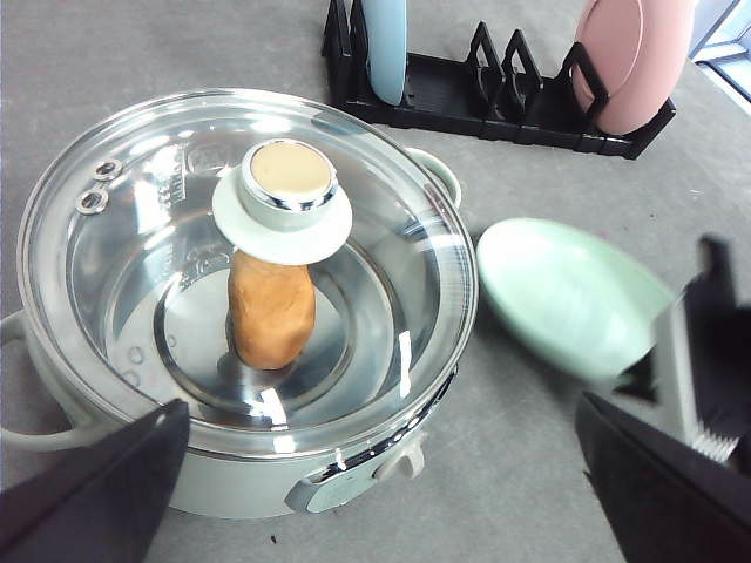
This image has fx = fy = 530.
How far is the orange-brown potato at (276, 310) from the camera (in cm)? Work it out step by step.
Real size ≈ 5.3 cm
Edges: (229, 309), (315, 312)
Size in pixels = √((315 − 229)² + (312 − 309)²) = 86 px
Depth = focal length × real size / size in pixels = 530 × 5.3 / 86 = 32.7 cm
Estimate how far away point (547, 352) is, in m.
0.47
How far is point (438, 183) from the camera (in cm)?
40.3
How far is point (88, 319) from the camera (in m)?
0.28
